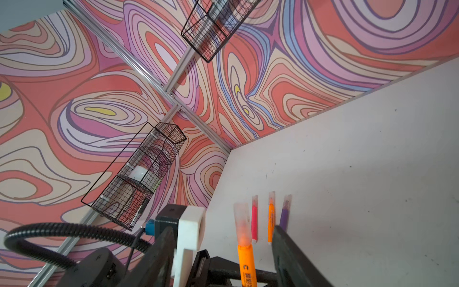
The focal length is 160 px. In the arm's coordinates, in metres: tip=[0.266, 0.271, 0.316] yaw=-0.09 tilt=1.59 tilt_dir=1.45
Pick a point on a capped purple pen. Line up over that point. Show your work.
Capped purple pen: at (285, 213)
Spot straight below the gripper: below the picture
Gap right in the picture ≈ -0.055 m
Gap up in the picture ≈ 0.234 m
Picture right, in the arm's axes = (cos(yaw), sin(yaw)) = (cos(-0.09), sin(-0.09)) = (0.996, -0.090)
Picture up, in the arm's axes = (-sin(yaw), cos(yaw)) = (0.090, 0.996)
Move = gap right × picture right + gap up × picture up = -0.055 × (0.996, -0.090) + 0.234 × (0.090, 0.996) = (-0.034, 0.238) m
Target = tip + move = (0.266, 0.271) + (-0.034, 0.238) = (0.232, 0.509) m
Distance to move = √((-0.034)² + 0.238²) = 0.240 m
Lined up already (within 0.02 m)? 0.240 ≥ 0.02, so no
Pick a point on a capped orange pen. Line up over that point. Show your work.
Capped orange pen: at (271, 218)
Spot straight below the gripper: below the picture
Gap right in the picture ≈ -0.094 m
Gap up in the picture ≈ 0.246 m
Picture right, in the arm's axes = (cos(yaw), sin(yaw)) = (cos(-0.09), sin(-0.09)) = (0.996, -0.090)
Picture up, in the arm's axes = (-sin(yaw), cos(yaw)) = (0.090, 0.996)
Move = gap right × picture right + gap up × picture up = -0.094 × (0.996, -0.090) + 0.246 × (0.090, 0.996) = (-0.071, 0.253) m
Target = tip + move = (0.266, 0.271) + (-0.071, 0.253) = (0.195, 0.524) m
Distance to move = √((-0.071)² + 0.253²) = 0.263 m
Lined up already (within 0.02 m)? 0.263 ≥ 0.02, so no
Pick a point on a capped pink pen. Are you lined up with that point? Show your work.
Capped pink pen: at (254, 218)
Spot straight below the gripper: below the picture
Gap right in the picture ≈ -0.146 m
Gap up in the picture ≈ 0.279 m
Picture right, in the arm's axes = (cos(yaw), sin(yaw)) = (cos(-0.09), sin(-0.09)) = (0.996, -0.090)
Picture up, in the arm's axes = (-sin(yaw), cos(yaw)) = (0.090, 0.996)
Move = gap right × picture right + gap up × picture up = -0.146 × (0.996, -0.090) + 0.279 × (0.090, 0.996) = (-0.120, 0.291) m
Target = tip + move = (0.266, 0.271) + (-0.120, 0.291) = (0.146, 0.562) m
Distance to move = √((-0.120)² + 0.291²) = 0.315 m
Lined up (within 0.02 m)? 0.315 ≥ 0.02, so no
